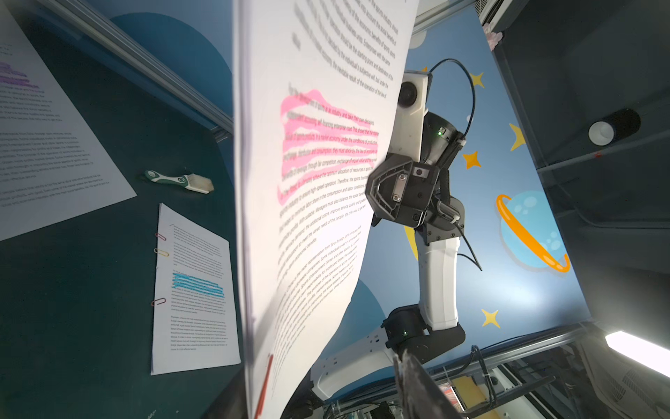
Out of pixel column 58, row 93 and pixel column 191, row 136, which is closer in?
Pixel column 58, row 93

Out of pixel column 425, row 19 and pixel column 161, row 154, which is closer in?
Pixel column 161, row 154

Out of pixel column 462, row 175 and pixel column 605, row 125, which is closer in?
Pixel column 462, row 175

What is the distance between the camera and pixel column 427, row 28? No need to be exact.
Approx. 0.74 meters

Estimate, in the real 3D scene, the distance from pixel column 161, row 154 to pixel column 427, row 28. No need to be exact.
Approx. 0.84 meters

